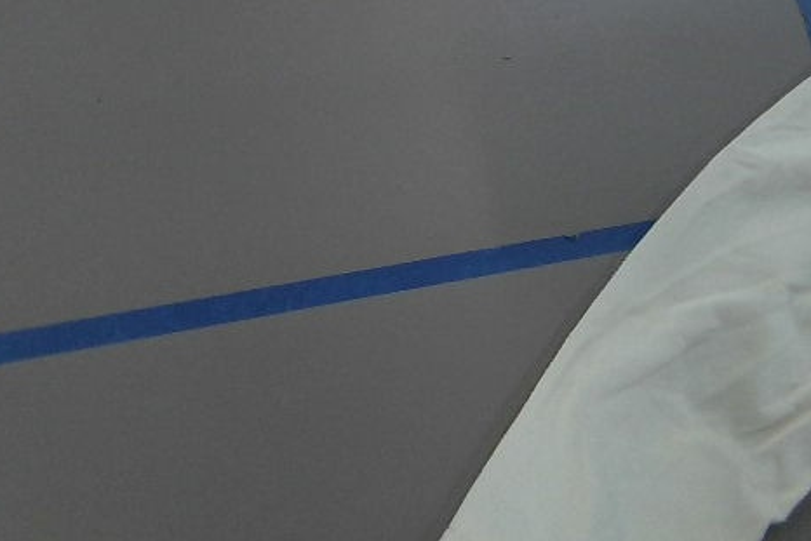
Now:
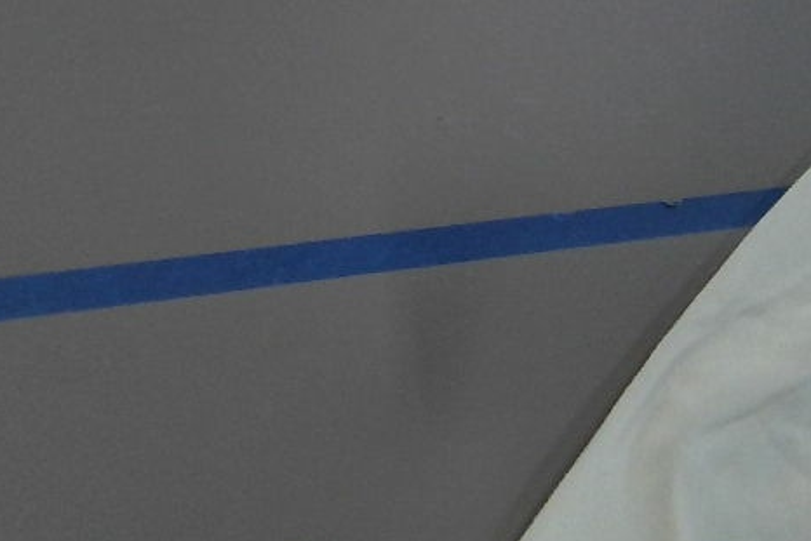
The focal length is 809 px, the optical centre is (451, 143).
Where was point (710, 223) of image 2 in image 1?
[601, 249]
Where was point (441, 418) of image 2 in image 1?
[411, 401]
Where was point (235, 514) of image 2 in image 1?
[267, 477]
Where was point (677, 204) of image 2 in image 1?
[576, 237]
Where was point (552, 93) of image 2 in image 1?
[479, 162]
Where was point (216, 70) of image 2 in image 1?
[237, 162]
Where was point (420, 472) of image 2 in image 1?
[398, 441]
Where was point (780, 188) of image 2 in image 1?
[651, 221]
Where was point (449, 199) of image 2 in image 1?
[409, 243]
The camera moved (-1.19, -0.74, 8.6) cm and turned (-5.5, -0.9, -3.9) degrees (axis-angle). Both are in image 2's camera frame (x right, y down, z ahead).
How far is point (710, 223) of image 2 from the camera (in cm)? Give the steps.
Match in image 1: (601, 249)
Lens distortion: small
Corrected for the turn = (601, 249) rotated by (5.5, 0.9, 3.9) degrees = (608, 181)
Shift in x = 608 − 710 = -102 px
Pixels from centre = 608 − 451 = 157 px
Depth = (focal length × move right − pixels from centre × move ahead) ÷ shift = (809 × (-1.19) − 157 × 8.6) ÷ (-102) = (-962.71 − 1350.2) ÷ (-102) = -2312.91 ÷ (-102) = 22.7 cm
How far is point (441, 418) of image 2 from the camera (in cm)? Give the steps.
Match in image 1: (411, 401)
Lens distortion: small
Corrected for the turn = (411, 401) rotated by (5.5, 0.9, 3.9) degrees = (410, 315)
Shift in y = 315 − 418 = -103 px
Pixels from centre = 315 − 143 = 172 px
Depth = (focal length × move down − pixels from centre × move ahead) ÷ shift = (809 × (-0.74) − 172 × 8.6) ÷ (-103) = (-598.66 − 1479.2) ÷ (-103) = -2077.86 ÷ (-103) = 20.2 cm
